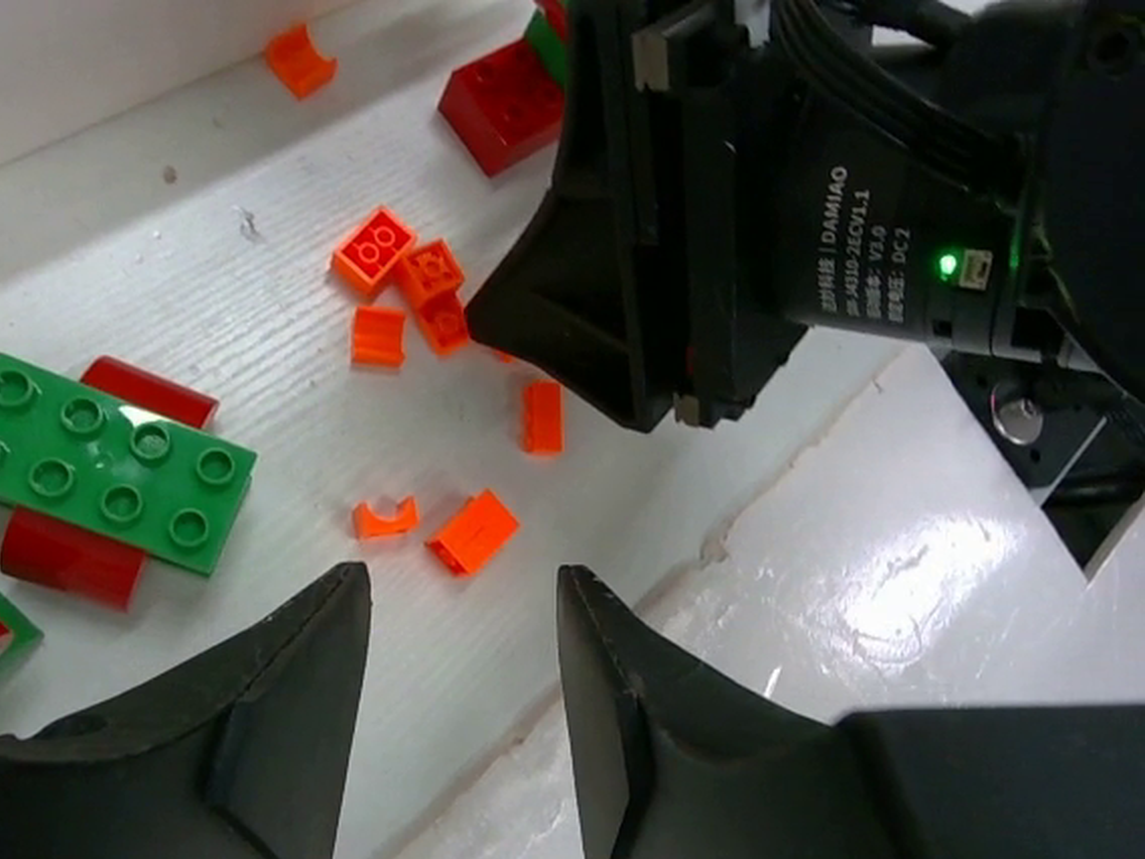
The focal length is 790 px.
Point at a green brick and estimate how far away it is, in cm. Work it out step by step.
Location: (41, 442)
Edge pixels: (72, 523), (120, 401)
Apparent span = sqrt((120 - 72)**2 + (523 - 401)**2) = 131 px
Actual span ~ 3.1 cm
Distance from the camera = focal length * actual span / apparent span = 790 * 3.1 / 131 = 18.7 cm
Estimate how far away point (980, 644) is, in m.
0.32
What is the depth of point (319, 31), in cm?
26.5
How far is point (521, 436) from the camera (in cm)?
26.5
